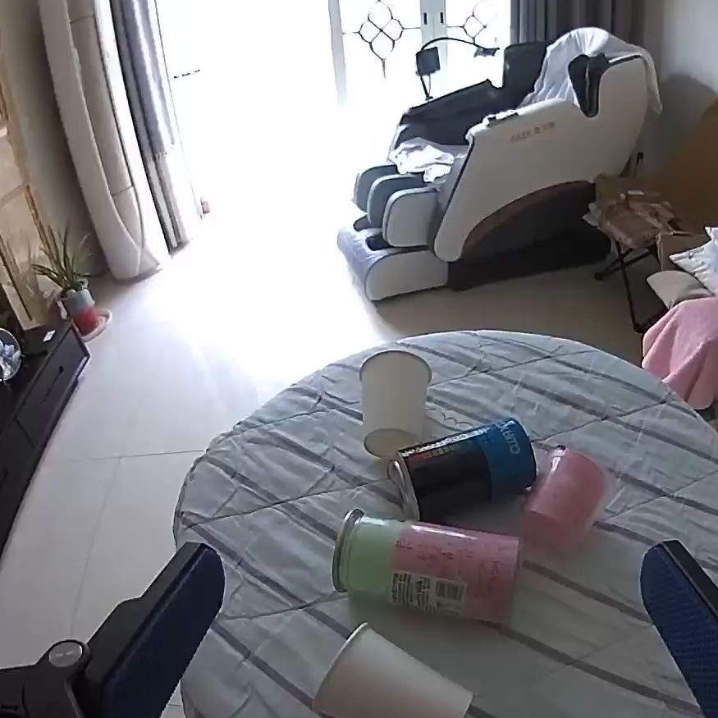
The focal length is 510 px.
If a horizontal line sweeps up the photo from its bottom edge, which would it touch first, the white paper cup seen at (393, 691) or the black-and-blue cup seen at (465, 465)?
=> The white paper cup
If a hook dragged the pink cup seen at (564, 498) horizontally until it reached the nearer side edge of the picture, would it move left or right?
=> Right
